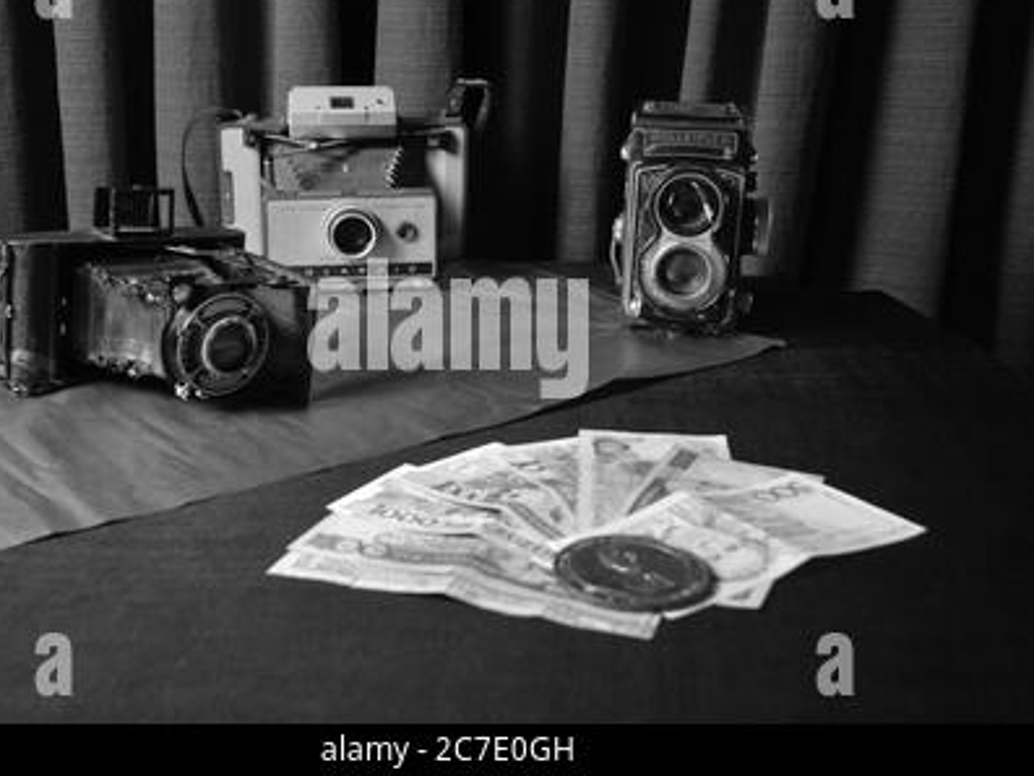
**Question:** i wonder if the lens ring @ (212, 347) is wider than 150 mm
(a) No
(b) Yes
**Answer:** a

**Question:** If I'm looking through this camera, how far away is the coin @ (634, 574)?
(a) 2078 mm
(b) 4423 mm
(c) 976 mm
(d) 459 mm
**Answer:** c

**Question:** Roughly how long would you say the coin @ (634, 574) is?
(a) 110 mm
(b) 166 mm
(c) 73 mm
(d) 250 mm
**Answer:** c

**Question:** How far is it from the coin @ (634, 574) over to the lens ring @ (212, 347)?
(a) 325 mm
(b) 567 mm
(c) 186 mm
**Answer:** a

